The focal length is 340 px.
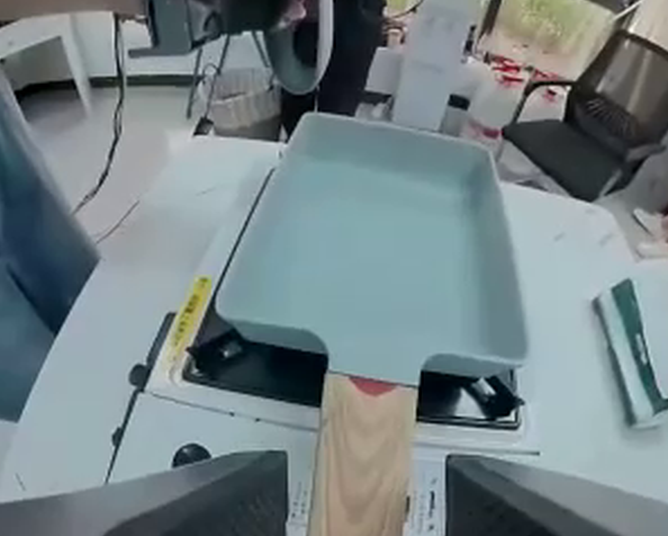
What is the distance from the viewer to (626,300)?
0.325m

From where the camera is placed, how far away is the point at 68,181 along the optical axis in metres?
1.787

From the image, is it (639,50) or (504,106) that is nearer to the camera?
(639,50)

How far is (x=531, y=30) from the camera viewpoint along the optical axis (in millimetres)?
2050

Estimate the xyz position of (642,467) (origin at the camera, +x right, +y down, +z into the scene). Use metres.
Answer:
(0.320, 0.203, 0.241)

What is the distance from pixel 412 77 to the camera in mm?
1851

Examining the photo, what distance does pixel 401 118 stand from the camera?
2064 millimetres

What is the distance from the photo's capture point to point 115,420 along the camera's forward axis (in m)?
0.262

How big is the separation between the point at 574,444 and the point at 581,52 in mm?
3072

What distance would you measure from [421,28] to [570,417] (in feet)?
6.513

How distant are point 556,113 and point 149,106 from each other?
8.743 ft

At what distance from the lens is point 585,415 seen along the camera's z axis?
0.913ft

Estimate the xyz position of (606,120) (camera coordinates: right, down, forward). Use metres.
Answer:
(1.231, -0.705, 1.247)

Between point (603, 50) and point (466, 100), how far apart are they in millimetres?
835

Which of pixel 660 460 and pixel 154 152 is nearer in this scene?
pixel 660 460

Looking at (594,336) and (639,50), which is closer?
(594,336)

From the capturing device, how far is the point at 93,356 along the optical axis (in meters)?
0.296

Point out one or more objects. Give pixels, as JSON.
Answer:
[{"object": "white portable stove", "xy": [221, 370]}, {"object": "square grey-green frying pan", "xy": [369, 230]}]
